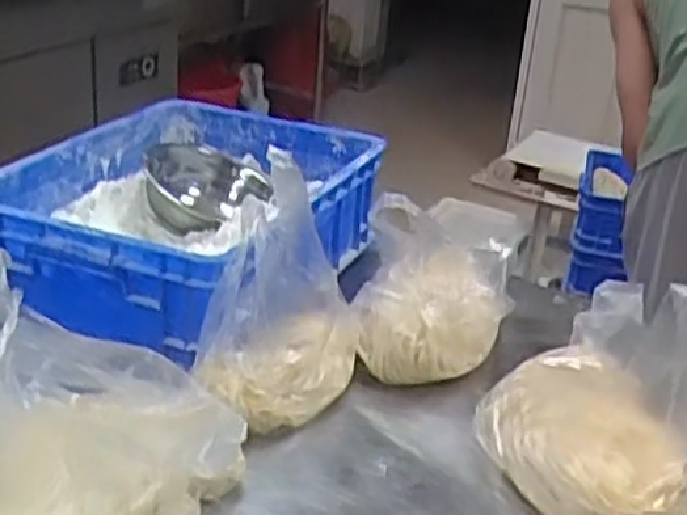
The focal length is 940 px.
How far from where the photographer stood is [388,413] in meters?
0.92

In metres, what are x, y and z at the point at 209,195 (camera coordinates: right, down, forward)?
(-0.177, -0.081, 1.242)

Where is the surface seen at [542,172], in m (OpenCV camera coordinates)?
(0.557, -0.239, 2.647)

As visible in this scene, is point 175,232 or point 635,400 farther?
point 175,232

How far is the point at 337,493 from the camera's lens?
0.79 metres

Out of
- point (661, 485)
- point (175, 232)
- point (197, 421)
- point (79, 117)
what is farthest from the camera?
point (79, 117)

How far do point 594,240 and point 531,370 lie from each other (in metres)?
1.20

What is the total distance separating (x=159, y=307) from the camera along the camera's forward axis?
90.1cm

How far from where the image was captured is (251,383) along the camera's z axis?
0.85 m

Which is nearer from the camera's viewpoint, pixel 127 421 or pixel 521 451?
pixel 127 421

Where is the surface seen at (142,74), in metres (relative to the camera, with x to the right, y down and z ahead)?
(-0.593, -0.541, 2.774)

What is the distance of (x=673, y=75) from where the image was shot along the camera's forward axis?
133.9 centimetres

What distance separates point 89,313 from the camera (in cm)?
95.8

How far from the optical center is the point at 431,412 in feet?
2.97

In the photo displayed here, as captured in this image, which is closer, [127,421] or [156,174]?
[127,421]

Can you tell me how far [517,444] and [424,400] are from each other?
0.13 meters

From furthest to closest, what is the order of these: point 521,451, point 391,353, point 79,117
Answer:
point 79,117, point 391,353, point 521,451

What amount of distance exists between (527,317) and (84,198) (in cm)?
54.4

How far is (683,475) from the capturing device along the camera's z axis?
73.1cm

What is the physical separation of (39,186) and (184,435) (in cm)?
54.8

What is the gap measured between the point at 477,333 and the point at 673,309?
26.2cm

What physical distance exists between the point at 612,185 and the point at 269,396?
1398 mm

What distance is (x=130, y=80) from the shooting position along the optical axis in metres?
2.76
